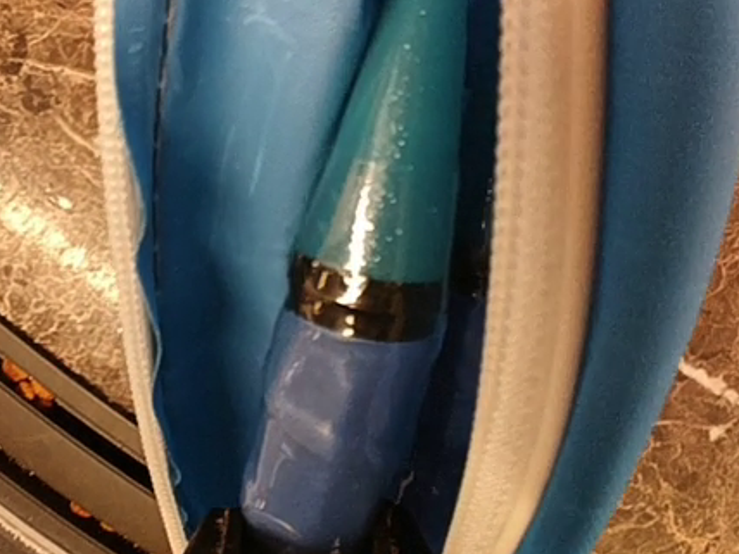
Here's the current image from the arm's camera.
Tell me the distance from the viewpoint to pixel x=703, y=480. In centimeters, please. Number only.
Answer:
19.4
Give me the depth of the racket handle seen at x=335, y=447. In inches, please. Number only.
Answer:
2.9
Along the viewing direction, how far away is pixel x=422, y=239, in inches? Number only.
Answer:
2.7
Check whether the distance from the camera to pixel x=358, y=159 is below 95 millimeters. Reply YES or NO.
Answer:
YES.
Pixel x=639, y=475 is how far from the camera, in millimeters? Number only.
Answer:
189
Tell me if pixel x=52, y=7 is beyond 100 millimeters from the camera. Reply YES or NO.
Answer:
YES.
